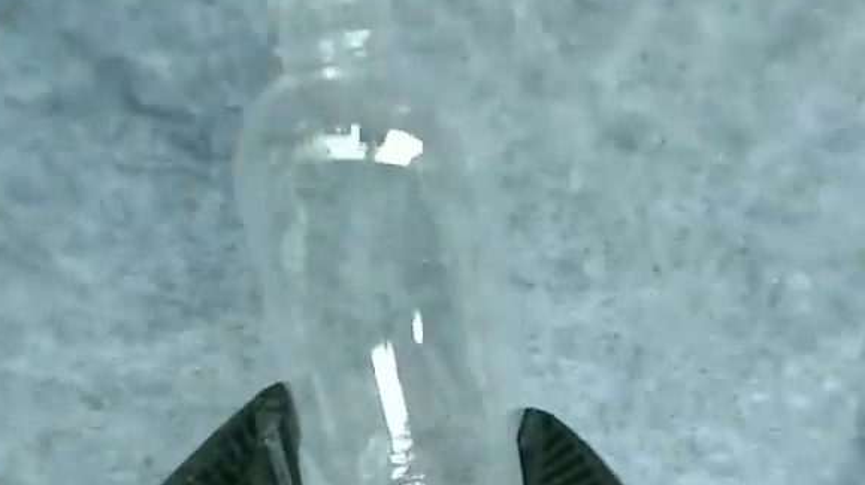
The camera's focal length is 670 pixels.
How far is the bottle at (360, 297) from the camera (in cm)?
13.6
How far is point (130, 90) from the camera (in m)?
0.12
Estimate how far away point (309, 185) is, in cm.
12.8
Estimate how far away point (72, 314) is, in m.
0.13
